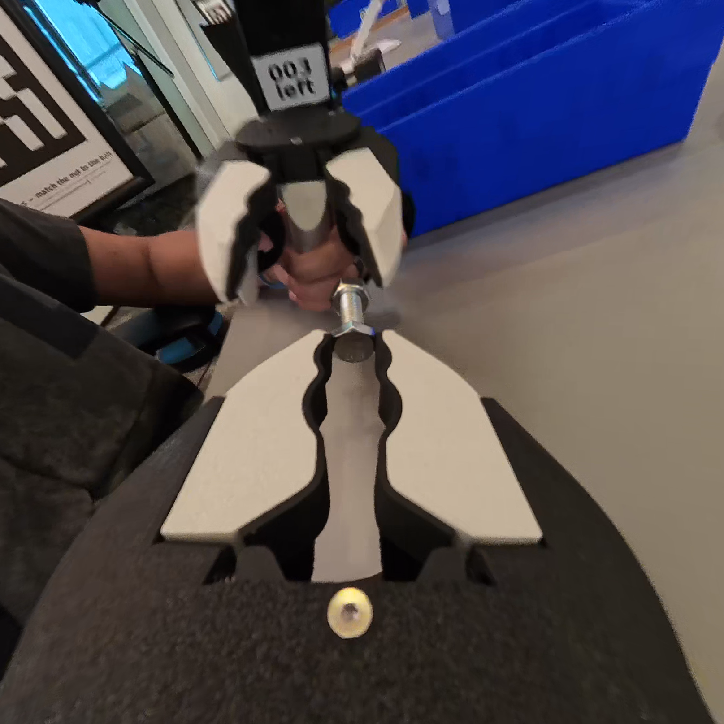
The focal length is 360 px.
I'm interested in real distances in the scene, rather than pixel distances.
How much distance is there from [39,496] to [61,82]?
0.595 m

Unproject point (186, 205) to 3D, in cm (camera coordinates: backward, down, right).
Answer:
(-386.5, -168.2, -190.7)

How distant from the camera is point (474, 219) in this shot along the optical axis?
34.0cm

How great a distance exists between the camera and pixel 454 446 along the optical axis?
0.080m

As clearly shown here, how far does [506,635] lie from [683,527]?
0.146 metres

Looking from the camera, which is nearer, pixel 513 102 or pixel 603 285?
pixel 603 285

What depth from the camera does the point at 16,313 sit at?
0.286 metres

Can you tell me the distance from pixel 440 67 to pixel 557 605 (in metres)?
0.520

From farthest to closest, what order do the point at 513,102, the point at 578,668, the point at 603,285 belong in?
the point at 513,102
the point at 603,285
the point at 578,668

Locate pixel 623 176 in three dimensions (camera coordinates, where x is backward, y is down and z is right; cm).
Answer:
(-30.0, -15.1, 21.2)

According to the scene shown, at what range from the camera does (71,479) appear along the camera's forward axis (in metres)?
0.274

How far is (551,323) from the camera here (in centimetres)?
23.1

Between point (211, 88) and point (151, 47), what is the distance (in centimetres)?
65.9

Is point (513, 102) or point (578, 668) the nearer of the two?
point (578, 668)

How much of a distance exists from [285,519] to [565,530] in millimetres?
50

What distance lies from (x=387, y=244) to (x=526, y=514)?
0.115 metres

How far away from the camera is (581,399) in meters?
0.192

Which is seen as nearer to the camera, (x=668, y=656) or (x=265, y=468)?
(x=668, y=656)

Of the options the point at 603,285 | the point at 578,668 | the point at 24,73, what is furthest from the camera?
the point at 24,73

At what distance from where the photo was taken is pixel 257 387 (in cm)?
9.7

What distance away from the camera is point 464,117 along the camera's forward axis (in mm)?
274

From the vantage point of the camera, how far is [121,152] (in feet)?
1.903

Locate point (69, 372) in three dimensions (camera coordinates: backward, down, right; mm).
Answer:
(-301, 9, -249)
